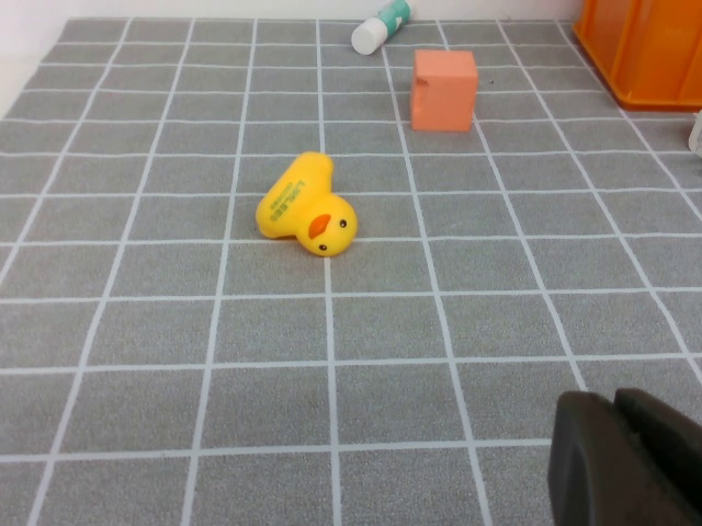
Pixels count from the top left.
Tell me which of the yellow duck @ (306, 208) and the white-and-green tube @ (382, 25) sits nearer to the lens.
The closer one is the yellow duck.
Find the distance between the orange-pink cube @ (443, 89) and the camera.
Its depth is about 39.2 cm.
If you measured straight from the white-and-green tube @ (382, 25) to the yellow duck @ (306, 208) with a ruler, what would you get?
Around 24.6 cm, point to point.
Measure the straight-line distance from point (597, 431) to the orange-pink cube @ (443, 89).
Close to 32.6 cm.
